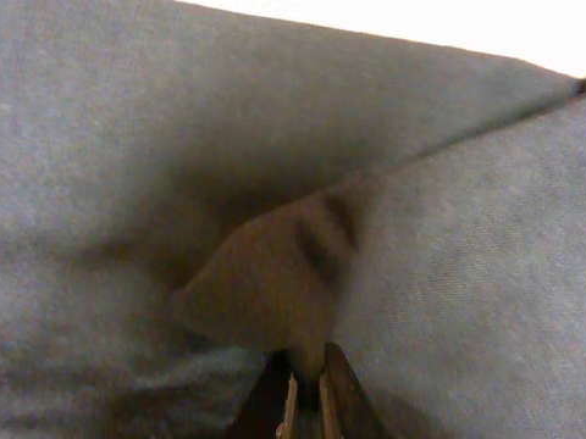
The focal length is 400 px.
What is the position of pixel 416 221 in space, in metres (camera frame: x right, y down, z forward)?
(0.035, 0.000, 0.112)

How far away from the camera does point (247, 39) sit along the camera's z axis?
106 millimetres

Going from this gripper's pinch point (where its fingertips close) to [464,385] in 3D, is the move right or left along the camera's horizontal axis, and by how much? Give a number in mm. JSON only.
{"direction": "right", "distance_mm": 46}

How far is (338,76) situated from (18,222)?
0.09m

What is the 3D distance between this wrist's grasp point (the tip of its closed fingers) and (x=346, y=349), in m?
0.02

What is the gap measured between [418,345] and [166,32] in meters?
0.11

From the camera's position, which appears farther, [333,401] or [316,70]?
[316,70]

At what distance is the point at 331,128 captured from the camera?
110mm

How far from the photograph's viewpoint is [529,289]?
11.6 cm

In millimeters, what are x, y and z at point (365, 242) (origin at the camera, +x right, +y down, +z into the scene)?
(20, 6, 109)

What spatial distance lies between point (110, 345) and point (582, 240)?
0.14 metres

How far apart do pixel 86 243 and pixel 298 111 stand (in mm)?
66

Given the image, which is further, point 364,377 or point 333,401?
point 364,377

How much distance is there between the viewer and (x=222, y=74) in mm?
107

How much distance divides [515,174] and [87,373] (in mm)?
128

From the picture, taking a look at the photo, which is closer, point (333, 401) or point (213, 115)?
point (333, 401)

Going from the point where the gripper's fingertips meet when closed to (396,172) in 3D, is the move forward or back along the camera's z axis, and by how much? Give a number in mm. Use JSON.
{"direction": "forward", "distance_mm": 17}

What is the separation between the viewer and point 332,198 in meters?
0.11

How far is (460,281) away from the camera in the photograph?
0.370ft

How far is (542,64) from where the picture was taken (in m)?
0.11

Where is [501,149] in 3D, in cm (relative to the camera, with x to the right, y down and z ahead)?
(6.0, -2.0, 11.2)

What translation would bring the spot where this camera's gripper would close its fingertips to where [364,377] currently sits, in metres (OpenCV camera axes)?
(0.017, 0.009, 0.013)

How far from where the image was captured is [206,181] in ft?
0.35

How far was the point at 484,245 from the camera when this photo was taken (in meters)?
0.11

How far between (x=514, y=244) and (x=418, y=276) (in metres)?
0.03
